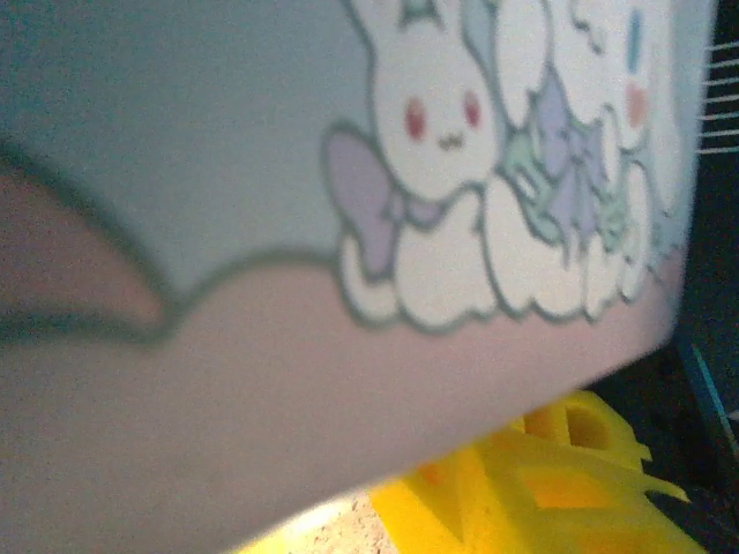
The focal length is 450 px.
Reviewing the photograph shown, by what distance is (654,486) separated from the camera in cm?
6.3

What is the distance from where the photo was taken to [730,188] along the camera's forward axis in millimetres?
495

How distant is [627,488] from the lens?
0.062 meters

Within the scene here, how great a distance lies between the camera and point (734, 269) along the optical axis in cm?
50.0

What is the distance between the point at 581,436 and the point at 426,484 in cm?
4.6

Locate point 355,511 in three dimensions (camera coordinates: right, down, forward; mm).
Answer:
(-5, 77, 146)

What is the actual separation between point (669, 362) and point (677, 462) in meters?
0.028

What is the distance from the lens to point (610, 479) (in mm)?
65

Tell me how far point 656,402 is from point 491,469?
8.2 centimetres

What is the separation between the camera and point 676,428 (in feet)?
0.387

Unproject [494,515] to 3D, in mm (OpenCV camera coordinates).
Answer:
(18, 34, 63)

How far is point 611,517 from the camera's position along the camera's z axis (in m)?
0.057

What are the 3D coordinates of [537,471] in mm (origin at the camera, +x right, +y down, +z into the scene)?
(26, 30, 69)

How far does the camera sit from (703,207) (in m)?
0.514

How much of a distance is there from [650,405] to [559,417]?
0.107 feet

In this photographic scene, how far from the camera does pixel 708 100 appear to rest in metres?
0.500
